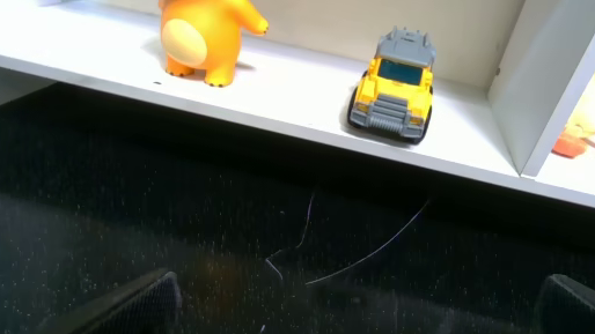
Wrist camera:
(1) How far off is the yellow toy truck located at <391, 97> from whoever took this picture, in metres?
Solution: It's roughly 0.271 m from the lens.
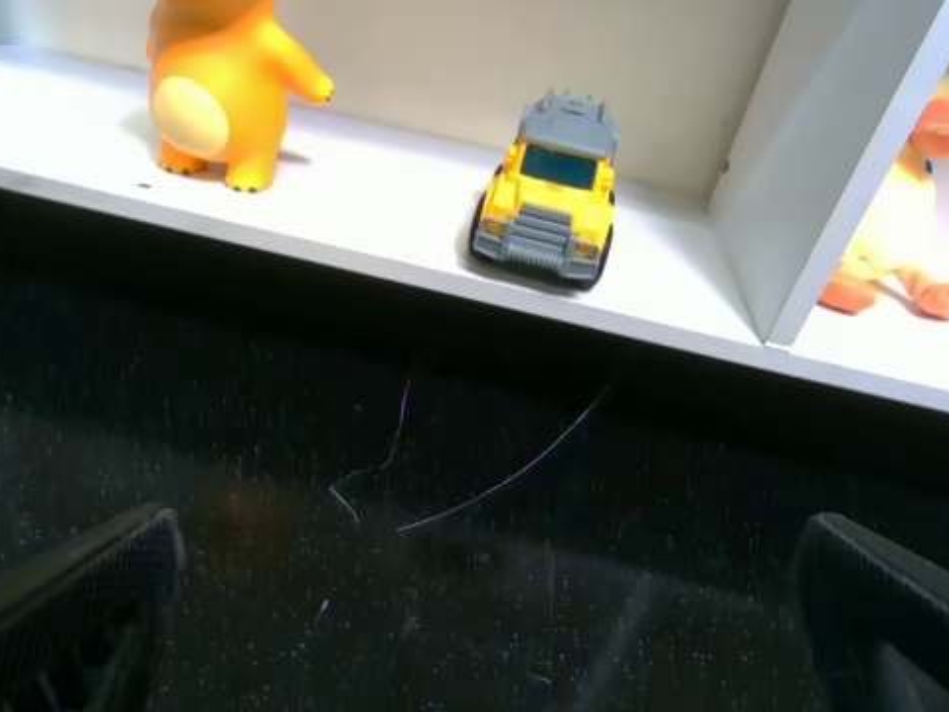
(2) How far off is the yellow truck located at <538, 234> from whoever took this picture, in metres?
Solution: It's roughly 0.275 m from the lens.
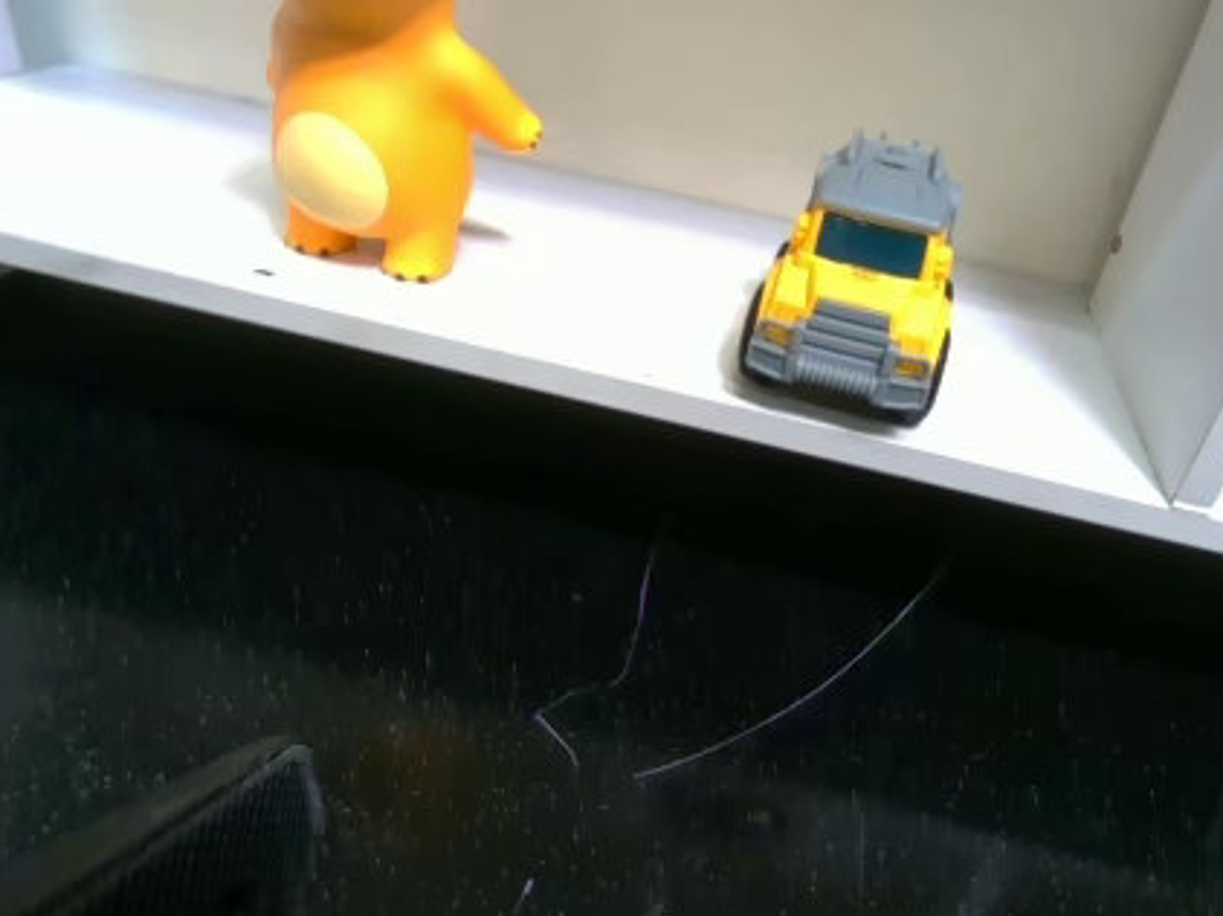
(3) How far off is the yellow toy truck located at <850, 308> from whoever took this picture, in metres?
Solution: It's roughly 0.271 m from the lens.
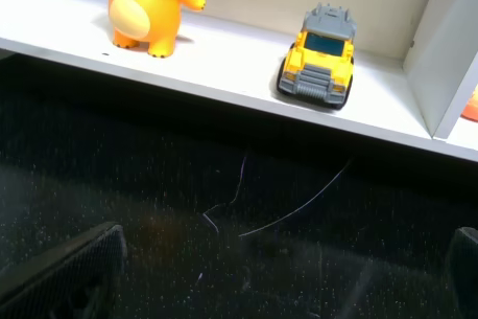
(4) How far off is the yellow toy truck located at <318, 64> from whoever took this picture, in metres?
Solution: It's roughly 0.271 m from the lens.
